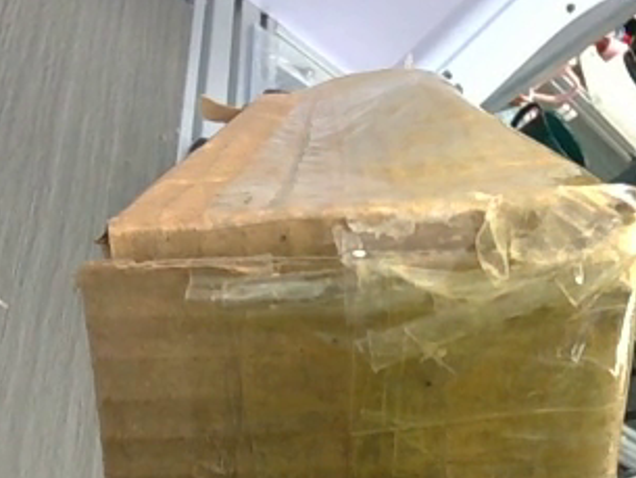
Prompt: Tell me the distance from the viewpoint to the surface at [176, 249]. Use cm. Format: JSON
Response: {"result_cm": 7.6}

Prompt: Check which of the surface at [13, 124] and the box at [368, 433] is farther from the camera. Format: JSON
Response: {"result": "surface at [13, 124]"}

Prompt: The surface at [524, 420] — depth (cm)? Format: JSON
Response: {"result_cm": 7.8}

Prompt: Which is further off, the surface at [174, 109] or the surface at [247, 366]? Format: JSON
Response: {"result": "surface at [174, 109]"}

Prompt: How far is the surface at [474, 32] from me, looking through this camera (cm)? Format: JSON
Response: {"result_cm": 48.5}

